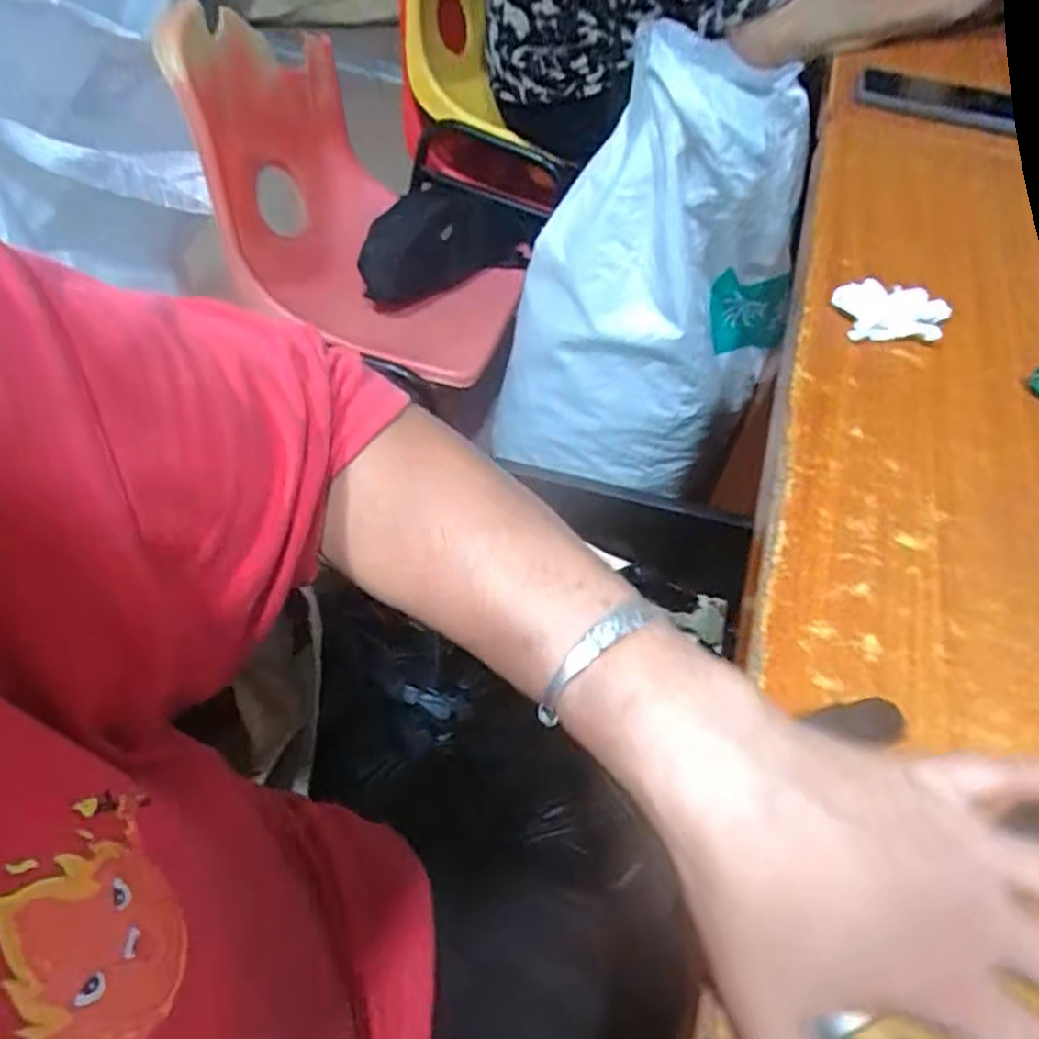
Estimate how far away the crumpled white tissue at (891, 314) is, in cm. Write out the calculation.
Endpoints: (832, 307), (951, 309)
True size ≈ 8.1 cm
Size in the image = √((951 − 832)² + (309 − 307)²) = 119 px
Focal length ≈ 690 px
Depth = focal length × true size ÷ size in the image = 690 × 8.1 ÷ 119 = 47.0 cm
